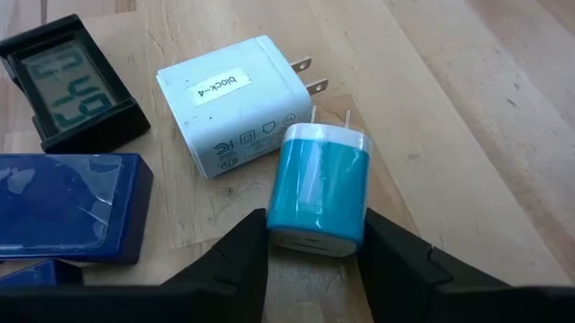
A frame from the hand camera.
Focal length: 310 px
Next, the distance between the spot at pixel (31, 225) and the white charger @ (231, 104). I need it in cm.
roughly 6.7 cm

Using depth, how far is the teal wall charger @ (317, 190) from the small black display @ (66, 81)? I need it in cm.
roughly 10.9 cm

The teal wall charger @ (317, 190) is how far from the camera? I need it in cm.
roughly 8.7 cm

